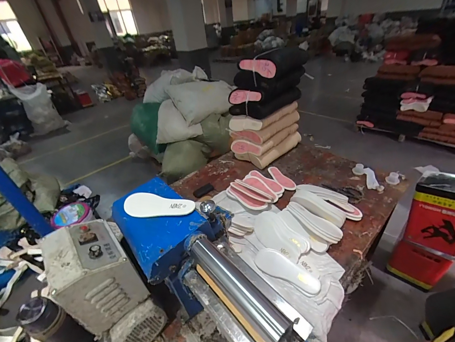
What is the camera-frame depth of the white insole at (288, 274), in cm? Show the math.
Edges: (256, 254), (321, 288)
Physical size across the view ≈ 24.7 cm
Apparent size = √((321 − 256)² + (288 − 254)²) = 73 px
Focal length ≈ 220 px
Distance from the camera = focal length × physical size ÷ apparent size = 220 × 24.7 ÷ 73 = 74.4 cm
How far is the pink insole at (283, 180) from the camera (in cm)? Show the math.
Edges: (268, 168), (295, 190)
Physical size across the view ≈ 18.4 cm
Apparent size = √((295 − 268)² + (190 − 168)²) = 35 px
Distance from the camera = focal length × physical size ÷ apparent size = 220 × 18.4 ÷ 35 = 115.7 cm
